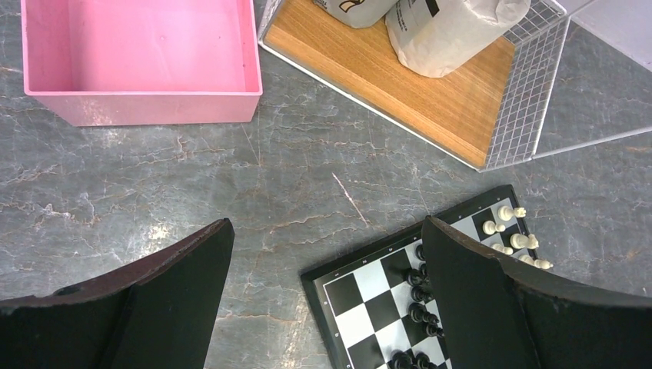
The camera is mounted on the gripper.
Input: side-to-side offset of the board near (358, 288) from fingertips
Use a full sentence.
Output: The arm's lateral step to align the jaws with the board near (358, 288) is 29mm right.
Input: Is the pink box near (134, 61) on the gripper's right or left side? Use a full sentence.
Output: From the hand's current position, the pink box near (134, 61) is to the left.
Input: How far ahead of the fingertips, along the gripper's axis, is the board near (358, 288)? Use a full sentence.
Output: Only counting the approach direction, the board near (358, 288) is forward of the fingertip plane by 48mm.
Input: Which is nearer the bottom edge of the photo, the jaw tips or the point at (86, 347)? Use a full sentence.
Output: The point at (86, 347) is nearer the bottom of the photo than the jaw tips.
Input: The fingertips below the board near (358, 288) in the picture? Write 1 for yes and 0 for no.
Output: 0.
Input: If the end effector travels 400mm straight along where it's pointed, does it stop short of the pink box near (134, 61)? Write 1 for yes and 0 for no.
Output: 0
